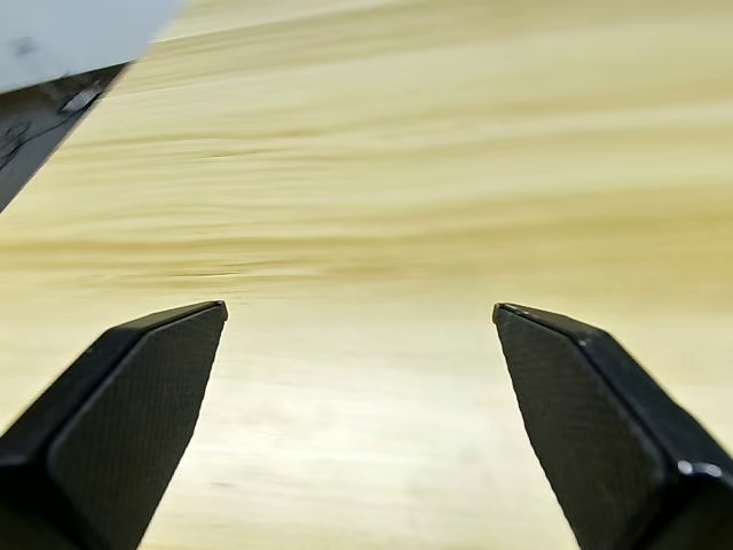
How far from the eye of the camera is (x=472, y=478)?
0.12 m

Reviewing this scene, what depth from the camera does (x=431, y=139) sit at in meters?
0.23

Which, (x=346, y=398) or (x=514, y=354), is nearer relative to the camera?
(x=514, y=354)

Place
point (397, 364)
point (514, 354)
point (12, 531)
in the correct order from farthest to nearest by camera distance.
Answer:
1. point (397, 364)
2. point (514, 354)
3. point (12, 531)

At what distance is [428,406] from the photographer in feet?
0.46

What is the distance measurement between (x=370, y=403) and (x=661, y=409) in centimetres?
10.4

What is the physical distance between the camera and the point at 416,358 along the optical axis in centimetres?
15.1

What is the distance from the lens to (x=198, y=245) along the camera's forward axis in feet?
0.70

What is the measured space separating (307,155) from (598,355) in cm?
23.0

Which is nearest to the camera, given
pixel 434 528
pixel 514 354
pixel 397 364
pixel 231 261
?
pixel 514 354

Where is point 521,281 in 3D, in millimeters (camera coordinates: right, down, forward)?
(73, -6, 165)

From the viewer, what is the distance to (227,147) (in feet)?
0.88

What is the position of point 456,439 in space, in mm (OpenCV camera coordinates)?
(33, 55, 131)

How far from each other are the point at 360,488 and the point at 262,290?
0.355 feet

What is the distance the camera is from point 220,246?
21.0cm

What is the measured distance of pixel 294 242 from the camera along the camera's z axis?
0.663 feet

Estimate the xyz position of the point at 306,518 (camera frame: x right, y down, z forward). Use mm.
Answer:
(-22, 80, 124)

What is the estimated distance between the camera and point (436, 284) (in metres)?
0.17

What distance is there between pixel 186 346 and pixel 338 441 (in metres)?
0.08

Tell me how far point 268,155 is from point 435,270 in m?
0.16

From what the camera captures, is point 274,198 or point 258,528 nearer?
point 258,528

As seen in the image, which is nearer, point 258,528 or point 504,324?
point 504,324

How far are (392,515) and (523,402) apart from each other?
0.07 metres
